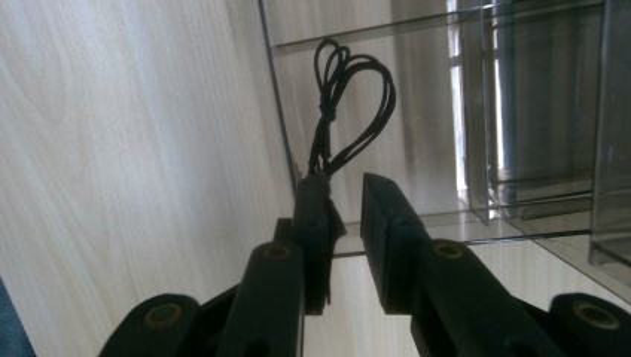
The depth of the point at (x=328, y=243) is 76 millimeters.
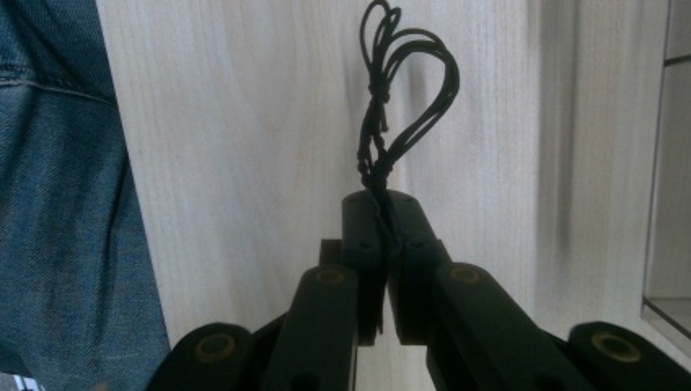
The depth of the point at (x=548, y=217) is 140 millimeters.
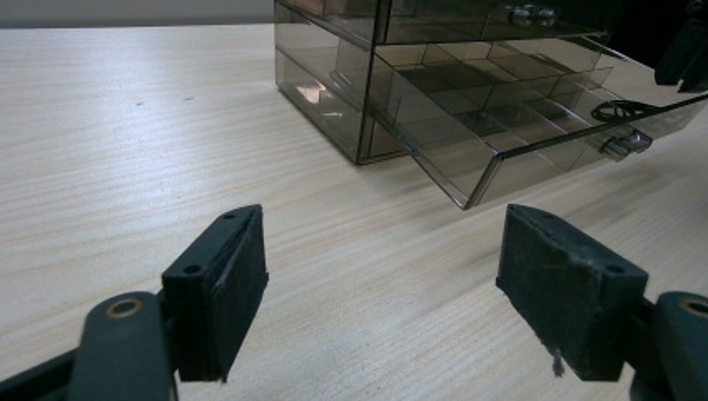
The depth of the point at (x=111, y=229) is 191 millimeters.
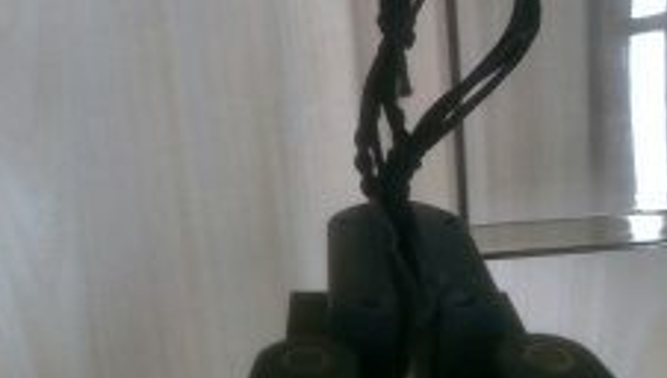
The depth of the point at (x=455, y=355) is 75 millimeters.
